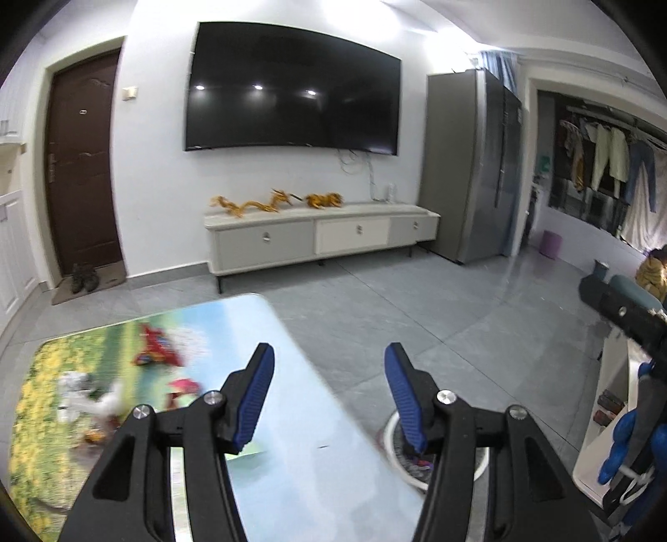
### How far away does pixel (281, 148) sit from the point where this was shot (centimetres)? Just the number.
147.3

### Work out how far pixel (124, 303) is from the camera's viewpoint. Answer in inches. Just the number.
46.8

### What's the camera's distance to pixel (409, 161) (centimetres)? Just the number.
201.3

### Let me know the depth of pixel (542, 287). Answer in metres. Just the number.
1.756

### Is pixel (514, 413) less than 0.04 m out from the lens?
no

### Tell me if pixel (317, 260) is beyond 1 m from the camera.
yes

